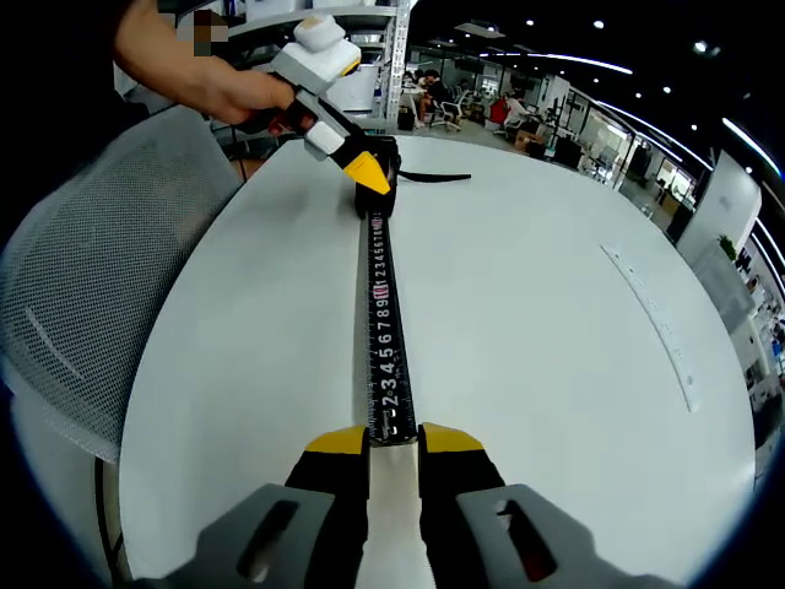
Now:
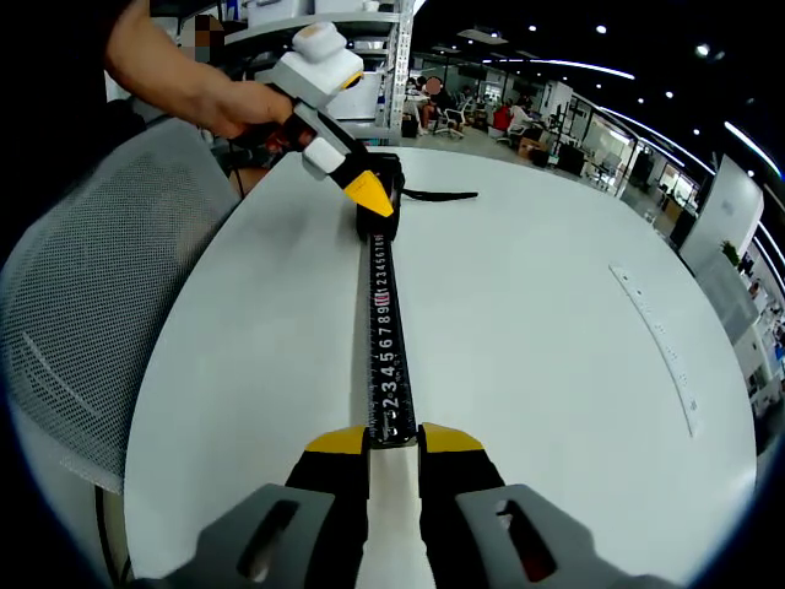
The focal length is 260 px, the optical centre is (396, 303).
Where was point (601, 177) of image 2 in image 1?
[598, 170]
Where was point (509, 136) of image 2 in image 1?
[506, 129]
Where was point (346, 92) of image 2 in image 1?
[345, 80]
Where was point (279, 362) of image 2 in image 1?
[280, 331]
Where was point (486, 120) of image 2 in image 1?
[483, 113]
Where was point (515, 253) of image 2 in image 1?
[511, 232]
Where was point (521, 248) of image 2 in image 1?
[517, 228]
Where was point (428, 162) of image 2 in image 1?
[425, 149]
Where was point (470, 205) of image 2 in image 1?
[467, 189]
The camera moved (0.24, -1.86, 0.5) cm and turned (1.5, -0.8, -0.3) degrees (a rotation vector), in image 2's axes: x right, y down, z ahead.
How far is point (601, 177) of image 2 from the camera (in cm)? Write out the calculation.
Match in image 1: (598, 170)
Lens distortion: too large to triangulate
Estimated depth ~ 347.3 cm
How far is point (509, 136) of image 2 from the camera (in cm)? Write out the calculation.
Match in image 1: (506, 129)
Lens distortion: too large to triangulate
Estimated depth ~ 388.3 cm
